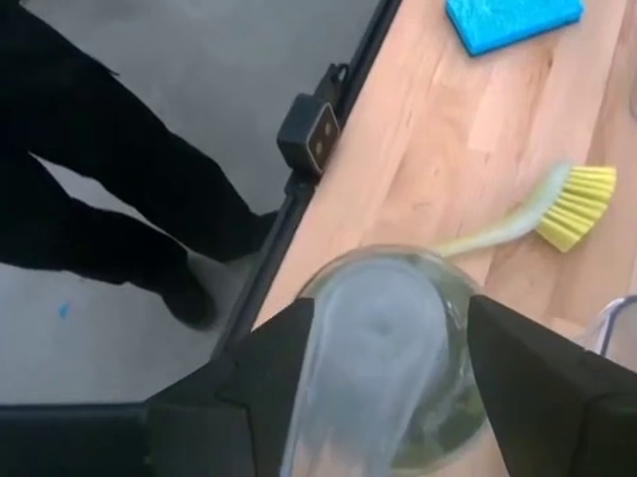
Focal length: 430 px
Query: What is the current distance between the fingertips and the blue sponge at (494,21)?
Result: Approx. 0.361 m.
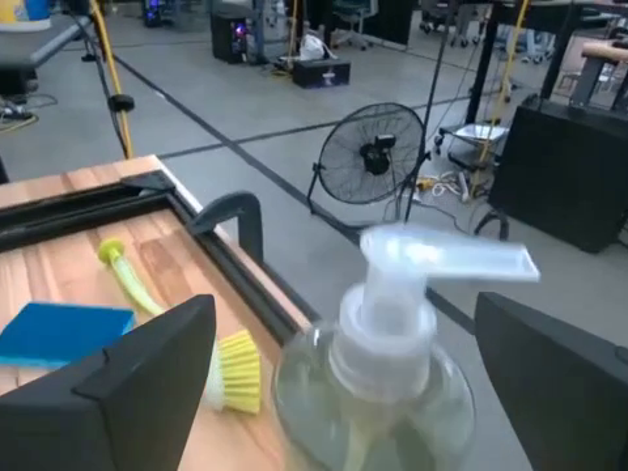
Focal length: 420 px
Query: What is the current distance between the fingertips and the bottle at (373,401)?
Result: Approx. 0.029 m.
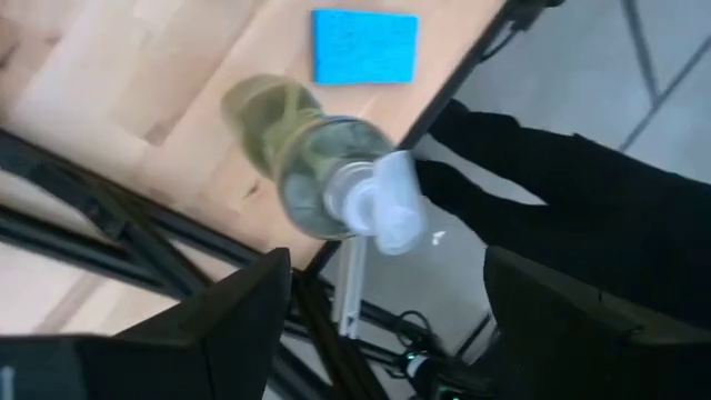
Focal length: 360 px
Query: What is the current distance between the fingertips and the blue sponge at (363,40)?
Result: Approx. 0.287 m.
